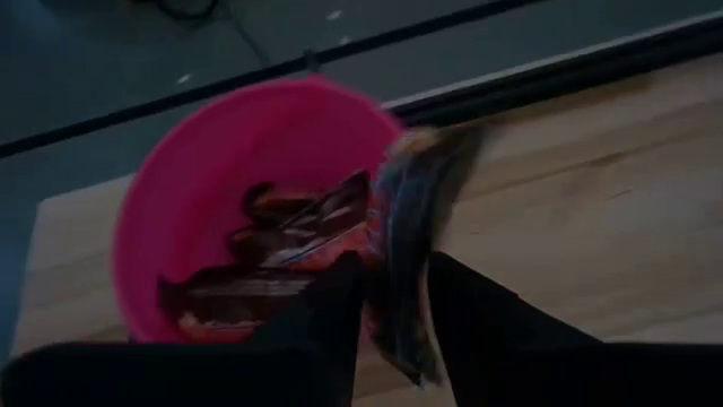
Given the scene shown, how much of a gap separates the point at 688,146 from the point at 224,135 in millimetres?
323

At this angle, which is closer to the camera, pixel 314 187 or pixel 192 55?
pixel 314 187

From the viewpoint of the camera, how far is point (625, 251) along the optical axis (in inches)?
9.58

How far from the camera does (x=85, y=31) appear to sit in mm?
1798

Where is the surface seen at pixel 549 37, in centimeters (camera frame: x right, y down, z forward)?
(68.9, -62.7, 134.7)

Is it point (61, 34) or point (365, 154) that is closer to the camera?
point (365, 154)

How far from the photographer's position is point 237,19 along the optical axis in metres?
1.66

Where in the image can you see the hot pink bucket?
(215, 193)

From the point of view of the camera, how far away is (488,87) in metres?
0.29

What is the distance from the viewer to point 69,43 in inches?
70.00

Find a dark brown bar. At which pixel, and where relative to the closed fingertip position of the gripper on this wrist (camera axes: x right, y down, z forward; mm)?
(409, 226), offset (3, -13, -6)

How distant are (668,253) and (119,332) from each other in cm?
38.9

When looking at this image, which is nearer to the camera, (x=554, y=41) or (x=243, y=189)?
(x=243, y=189)

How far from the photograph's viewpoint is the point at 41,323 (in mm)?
282

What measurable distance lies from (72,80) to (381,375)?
208.6 cm

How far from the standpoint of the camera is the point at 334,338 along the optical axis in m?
0.07

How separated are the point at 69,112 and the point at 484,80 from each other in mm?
1920

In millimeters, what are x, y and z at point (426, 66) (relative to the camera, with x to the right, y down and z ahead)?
(237, -535, 1389)

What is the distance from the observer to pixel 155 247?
18.6 cm
